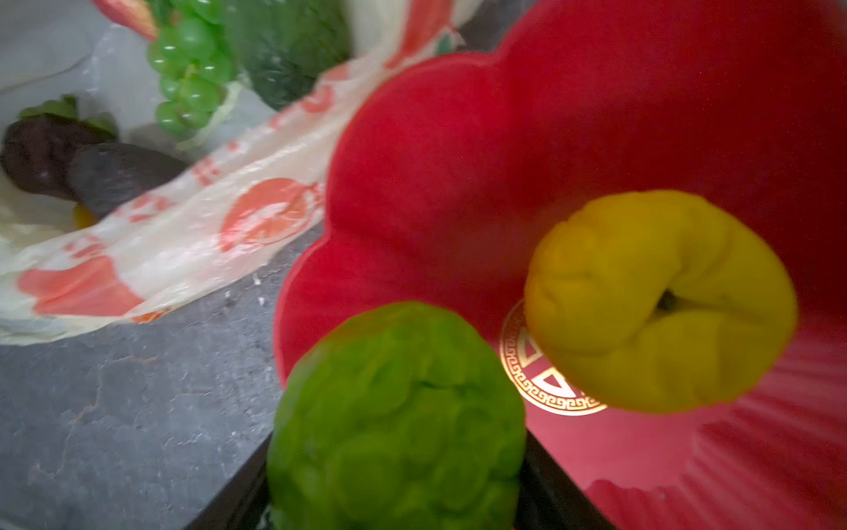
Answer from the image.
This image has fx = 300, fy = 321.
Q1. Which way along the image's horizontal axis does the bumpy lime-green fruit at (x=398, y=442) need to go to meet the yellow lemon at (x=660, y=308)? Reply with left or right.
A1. Right

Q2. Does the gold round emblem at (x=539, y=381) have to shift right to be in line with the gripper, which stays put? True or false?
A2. False

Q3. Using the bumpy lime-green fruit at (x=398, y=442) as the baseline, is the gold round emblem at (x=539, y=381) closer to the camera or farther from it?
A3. Farther

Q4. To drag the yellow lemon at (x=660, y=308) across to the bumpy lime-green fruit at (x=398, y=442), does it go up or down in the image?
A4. Down

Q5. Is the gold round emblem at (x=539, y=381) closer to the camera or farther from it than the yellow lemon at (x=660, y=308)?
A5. Farther

